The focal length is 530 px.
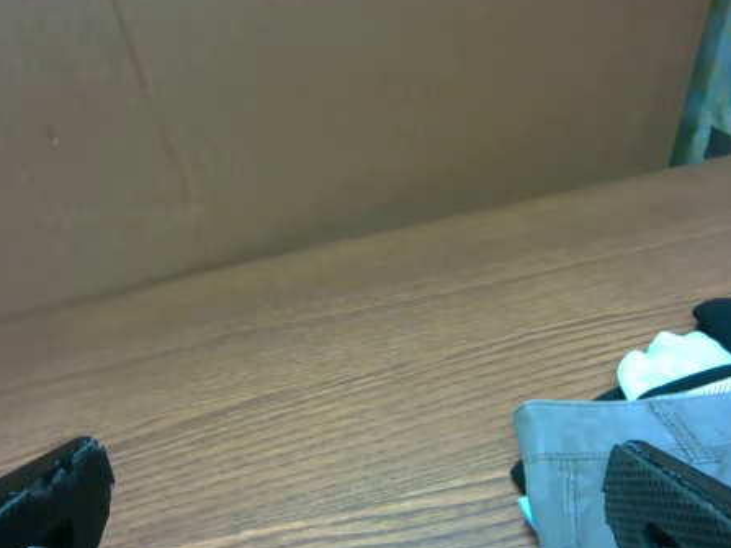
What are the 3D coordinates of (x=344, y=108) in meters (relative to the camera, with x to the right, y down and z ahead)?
(-0.023, -0.177, 0.566)

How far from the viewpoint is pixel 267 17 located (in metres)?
0.496

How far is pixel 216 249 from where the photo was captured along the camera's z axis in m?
0.623

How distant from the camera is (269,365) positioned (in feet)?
1.460

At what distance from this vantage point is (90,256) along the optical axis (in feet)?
1.959

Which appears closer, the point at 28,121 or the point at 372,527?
the point at 372,527

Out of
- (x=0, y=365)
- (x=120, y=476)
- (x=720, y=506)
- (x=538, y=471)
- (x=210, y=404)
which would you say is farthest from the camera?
(x=0, y=365)

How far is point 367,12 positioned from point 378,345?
329 mm

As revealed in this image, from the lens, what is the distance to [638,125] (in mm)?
690

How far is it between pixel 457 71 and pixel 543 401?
1.329 feet

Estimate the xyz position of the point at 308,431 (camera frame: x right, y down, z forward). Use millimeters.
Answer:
(-40, 109, 368)

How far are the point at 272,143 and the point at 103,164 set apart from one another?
0.569ft

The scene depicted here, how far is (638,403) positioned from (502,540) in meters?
0.108

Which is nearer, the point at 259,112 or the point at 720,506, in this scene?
the point at 720,506

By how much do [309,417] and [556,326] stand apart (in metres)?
0.204

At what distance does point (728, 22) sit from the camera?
2.130 ft

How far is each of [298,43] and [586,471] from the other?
0.448m

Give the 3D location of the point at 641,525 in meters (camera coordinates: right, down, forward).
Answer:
(0.044, 0.040, 0.085)

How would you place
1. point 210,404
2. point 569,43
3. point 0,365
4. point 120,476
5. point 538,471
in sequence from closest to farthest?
point 538,471 < point 120,476 < point 210,404 < point 0,365 < point 569,43

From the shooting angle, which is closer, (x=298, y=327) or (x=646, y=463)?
(x=646, y=463)

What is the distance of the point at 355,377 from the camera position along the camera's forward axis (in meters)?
0.411

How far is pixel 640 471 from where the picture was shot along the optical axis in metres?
0.085

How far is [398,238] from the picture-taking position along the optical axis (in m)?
0.619
